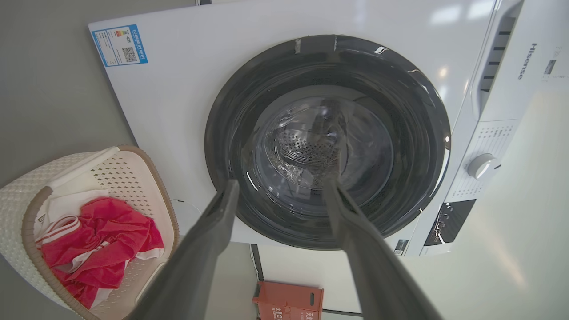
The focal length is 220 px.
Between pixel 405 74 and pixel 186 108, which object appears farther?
pixel 186 108

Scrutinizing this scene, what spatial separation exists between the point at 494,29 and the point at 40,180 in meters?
0.72

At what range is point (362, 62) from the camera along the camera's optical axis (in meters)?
0.35

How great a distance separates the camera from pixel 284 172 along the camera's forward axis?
56.5 cm

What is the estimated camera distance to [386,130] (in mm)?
434

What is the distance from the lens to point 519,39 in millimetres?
315

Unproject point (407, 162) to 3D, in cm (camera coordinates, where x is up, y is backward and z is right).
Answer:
(-1.8, -44.2, 25.5)

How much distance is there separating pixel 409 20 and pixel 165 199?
582 mm

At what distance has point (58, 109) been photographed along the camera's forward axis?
39.6 cm

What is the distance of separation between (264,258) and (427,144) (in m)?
1.59

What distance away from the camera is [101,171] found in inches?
17.85

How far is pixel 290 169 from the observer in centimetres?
56.3

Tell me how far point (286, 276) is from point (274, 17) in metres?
1.90

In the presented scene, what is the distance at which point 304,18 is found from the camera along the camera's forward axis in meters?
0.35

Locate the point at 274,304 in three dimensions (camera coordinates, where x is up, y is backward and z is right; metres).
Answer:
(-1.201, -1.704, -0.064)

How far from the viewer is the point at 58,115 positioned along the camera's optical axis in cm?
39.8

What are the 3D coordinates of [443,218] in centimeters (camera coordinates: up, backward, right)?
(-16.0, -52.5, 39.7)

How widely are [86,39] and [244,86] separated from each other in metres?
0.36

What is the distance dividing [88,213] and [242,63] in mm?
429

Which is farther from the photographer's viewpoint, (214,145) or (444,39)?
(214,145)

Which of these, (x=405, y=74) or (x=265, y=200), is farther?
(x=265, y=200)
